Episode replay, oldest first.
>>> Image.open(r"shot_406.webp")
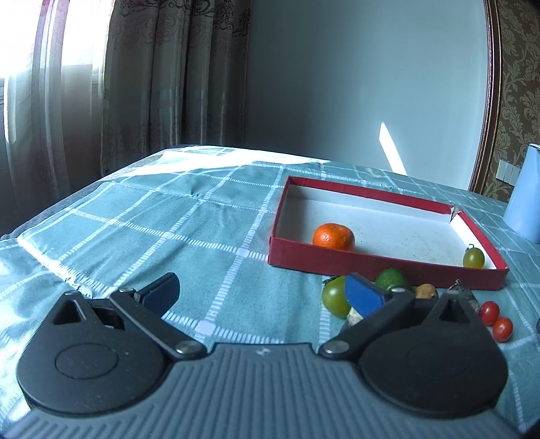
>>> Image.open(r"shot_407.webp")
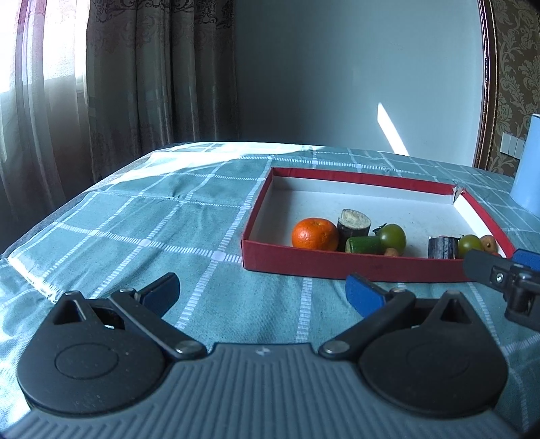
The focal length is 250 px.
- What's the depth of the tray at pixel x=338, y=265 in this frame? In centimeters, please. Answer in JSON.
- {"value_cm": 20.1}
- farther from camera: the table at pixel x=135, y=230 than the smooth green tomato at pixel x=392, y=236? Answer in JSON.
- {"value": true}
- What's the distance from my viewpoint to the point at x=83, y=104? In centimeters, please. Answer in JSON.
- {"value_cm": 57.7}
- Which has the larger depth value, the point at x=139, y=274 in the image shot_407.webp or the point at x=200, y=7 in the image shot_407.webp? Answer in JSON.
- {"value": "point at x=200, y=7 in the image shot_407.webp"}
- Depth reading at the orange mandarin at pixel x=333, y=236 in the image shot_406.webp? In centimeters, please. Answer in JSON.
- {"value_cm": 24.4}
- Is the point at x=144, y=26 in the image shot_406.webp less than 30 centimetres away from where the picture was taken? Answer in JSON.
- {"value": false}
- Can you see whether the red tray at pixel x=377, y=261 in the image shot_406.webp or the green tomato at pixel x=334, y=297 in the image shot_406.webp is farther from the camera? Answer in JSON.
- {"value": "red tray"}
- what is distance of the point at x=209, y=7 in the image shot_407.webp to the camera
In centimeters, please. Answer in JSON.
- {"value_cm": 88.0}
